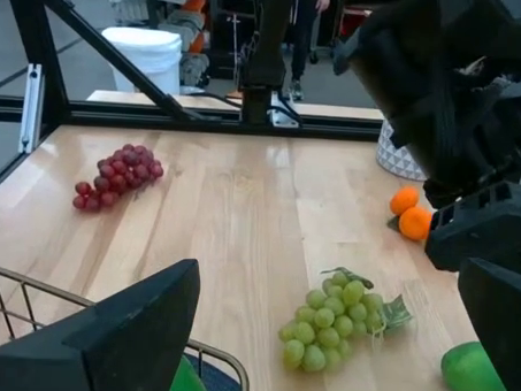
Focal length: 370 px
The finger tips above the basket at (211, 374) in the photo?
yes
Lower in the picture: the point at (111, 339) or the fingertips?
the point at (111, 339)
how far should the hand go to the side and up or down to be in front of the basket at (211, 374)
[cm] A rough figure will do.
8 to the left / 19 down
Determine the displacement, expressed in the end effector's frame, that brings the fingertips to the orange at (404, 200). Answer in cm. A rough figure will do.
14 to the right / 11 down / 39 forward
